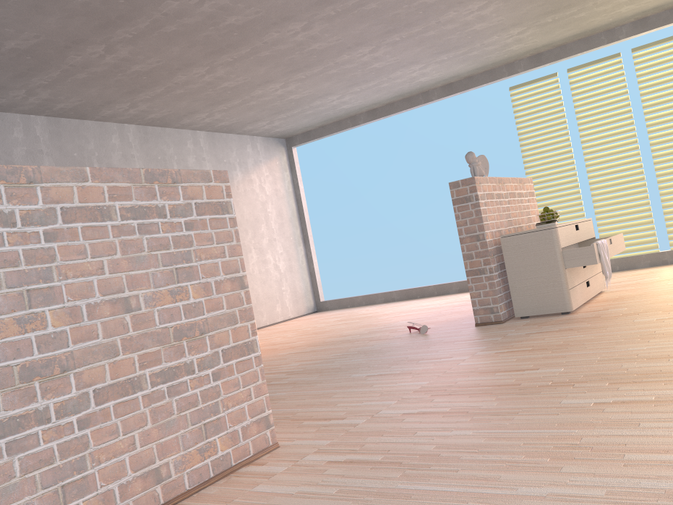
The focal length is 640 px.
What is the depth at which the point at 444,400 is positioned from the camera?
104 inches

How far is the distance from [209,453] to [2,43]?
3427 mm

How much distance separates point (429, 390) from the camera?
2.88 m

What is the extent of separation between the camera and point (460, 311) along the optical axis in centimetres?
578

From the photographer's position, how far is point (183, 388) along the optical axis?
6.78 feet

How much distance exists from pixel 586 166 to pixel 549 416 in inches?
210

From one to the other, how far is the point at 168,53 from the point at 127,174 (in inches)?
128

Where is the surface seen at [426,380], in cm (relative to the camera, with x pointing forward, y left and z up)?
(310, -43, -62)

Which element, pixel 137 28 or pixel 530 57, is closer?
pixel 137 28

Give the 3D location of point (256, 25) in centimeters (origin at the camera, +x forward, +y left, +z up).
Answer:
(474, 60, 168)

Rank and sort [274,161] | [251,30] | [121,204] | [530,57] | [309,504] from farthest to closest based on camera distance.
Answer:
[274,161] → [530,57] → [251,30] → [121,204] → [309,504]

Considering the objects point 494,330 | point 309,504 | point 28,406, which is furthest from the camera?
point 494,330

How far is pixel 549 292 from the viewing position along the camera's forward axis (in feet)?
14.6

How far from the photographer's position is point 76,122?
6.19 metres

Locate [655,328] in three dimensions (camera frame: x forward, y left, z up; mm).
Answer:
(3369, -1657, -393)

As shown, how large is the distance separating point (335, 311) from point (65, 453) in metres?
6.82

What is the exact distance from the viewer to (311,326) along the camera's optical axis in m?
6.97

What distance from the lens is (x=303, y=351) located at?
4.98 metres

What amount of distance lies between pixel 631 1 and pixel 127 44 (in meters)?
4.44

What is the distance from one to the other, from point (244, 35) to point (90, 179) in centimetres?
331

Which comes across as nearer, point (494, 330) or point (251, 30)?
point (494, 330)

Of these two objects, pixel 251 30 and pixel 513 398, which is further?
pixel 251 30

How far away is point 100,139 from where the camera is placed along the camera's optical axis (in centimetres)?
638
